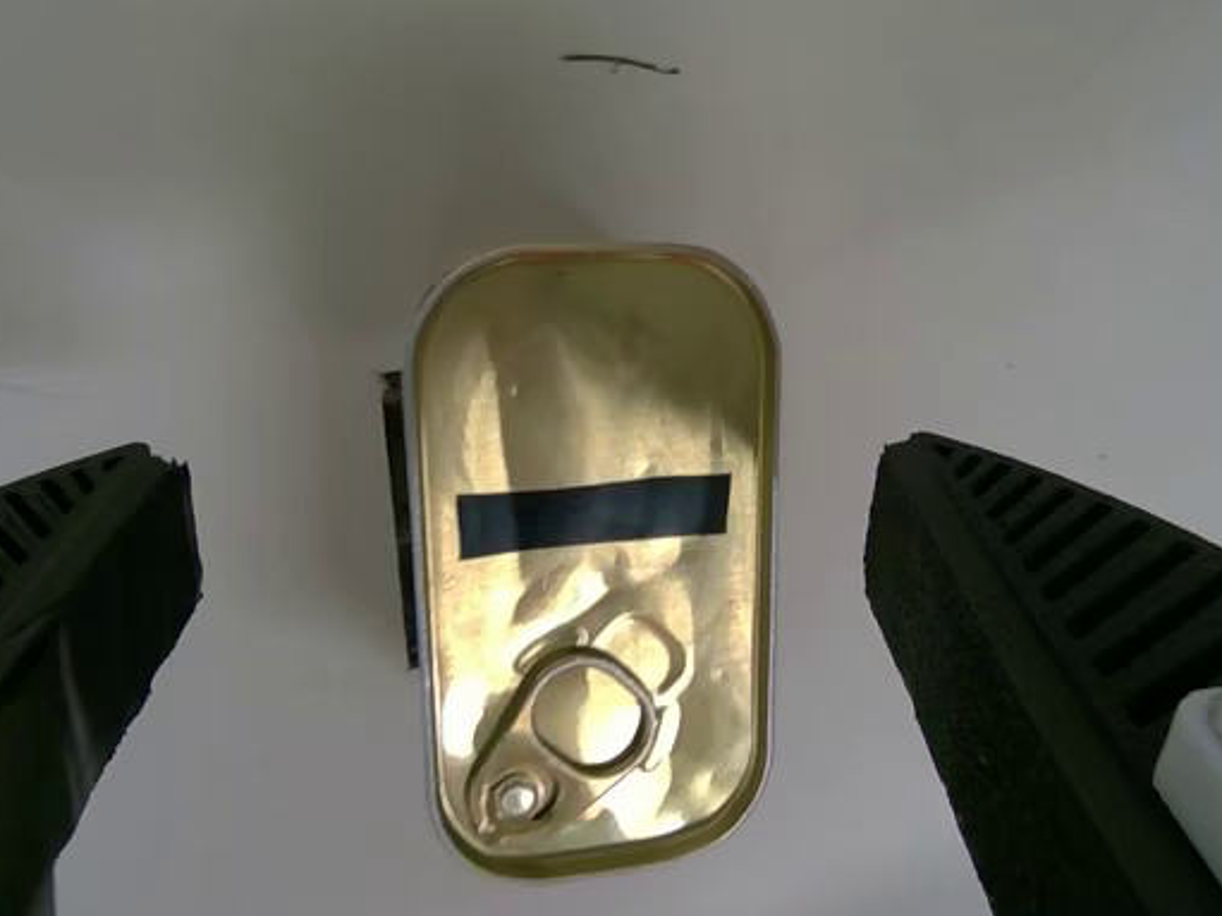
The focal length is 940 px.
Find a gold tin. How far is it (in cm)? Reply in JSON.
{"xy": [596, 400], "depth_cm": 13.8}
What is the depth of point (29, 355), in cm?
16.1
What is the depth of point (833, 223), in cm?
19.4
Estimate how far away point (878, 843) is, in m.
0.222
